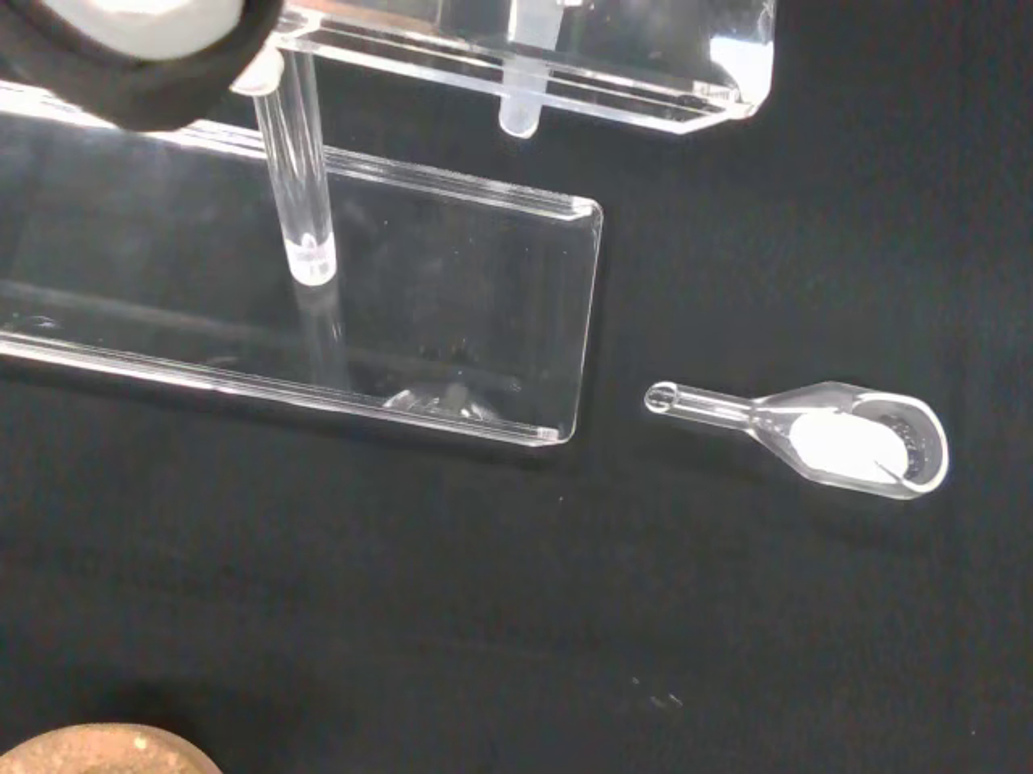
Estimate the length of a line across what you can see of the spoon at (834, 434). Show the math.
True size ~ 10.8 cm
Edges: (644, 396), (948, 457)
Apparent size = sqrt((948 - 644)**2 + (457 - 396)**2) = 310 px
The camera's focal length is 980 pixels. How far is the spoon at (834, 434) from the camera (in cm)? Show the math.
Distance from the camera = focal length * true size / apparent size = 980 * 10.8 / 310 = 34.1 cm
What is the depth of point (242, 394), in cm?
33.3
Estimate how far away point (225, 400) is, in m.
0.332
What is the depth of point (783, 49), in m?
0.410
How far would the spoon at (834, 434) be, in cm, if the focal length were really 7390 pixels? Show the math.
Distance from the camera = focal length * true size / apparent size = 7390 * 10.8 / 310 = 257.5 cm
